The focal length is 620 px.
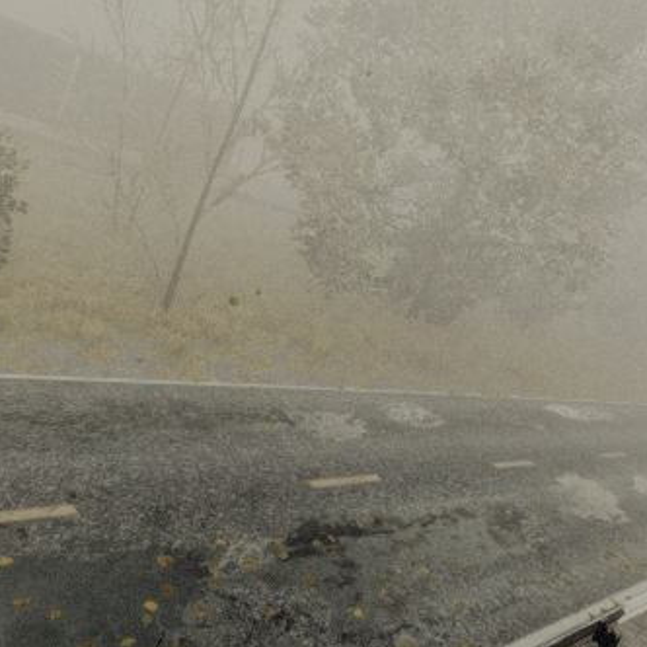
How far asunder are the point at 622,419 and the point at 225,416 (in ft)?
52.7

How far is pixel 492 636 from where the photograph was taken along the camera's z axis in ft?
28.2

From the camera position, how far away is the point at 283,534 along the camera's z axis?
29.7ft

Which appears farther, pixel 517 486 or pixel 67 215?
pixel 67 215

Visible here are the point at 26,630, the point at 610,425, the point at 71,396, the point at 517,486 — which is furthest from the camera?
the point at 610,425

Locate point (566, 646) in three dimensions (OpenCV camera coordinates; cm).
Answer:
(298, 387, 773)

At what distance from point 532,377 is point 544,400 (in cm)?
324

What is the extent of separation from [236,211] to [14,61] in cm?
1265

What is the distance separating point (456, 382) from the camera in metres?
19.8

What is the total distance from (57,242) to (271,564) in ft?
44.5

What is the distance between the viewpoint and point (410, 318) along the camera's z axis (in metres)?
24.0

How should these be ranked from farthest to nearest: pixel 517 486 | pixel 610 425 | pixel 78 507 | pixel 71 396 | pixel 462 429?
pixel 610 425, pixel 462 429, pixel 517 486, pixel 71 396, pixel 78 507

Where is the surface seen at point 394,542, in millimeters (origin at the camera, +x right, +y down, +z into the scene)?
(1136, 3220, 9741)

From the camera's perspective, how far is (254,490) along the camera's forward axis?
983 cm

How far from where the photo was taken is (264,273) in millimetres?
24050

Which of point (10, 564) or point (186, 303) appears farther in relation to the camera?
point (186, 303)

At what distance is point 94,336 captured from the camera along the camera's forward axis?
43.7 ft

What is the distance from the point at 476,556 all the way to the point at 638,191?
18634 millimetres

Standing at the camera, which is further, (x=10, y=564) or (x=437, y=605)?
(x=437, y=605)

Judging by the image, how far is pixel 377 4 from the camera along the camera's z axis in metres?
19.9

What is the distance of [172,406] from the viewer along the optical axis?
11.6 m

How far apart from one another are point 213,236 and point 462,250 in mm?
10347

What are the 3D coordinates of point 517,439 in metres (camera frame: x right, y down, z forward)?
(5.02, 2.93, 15.86)
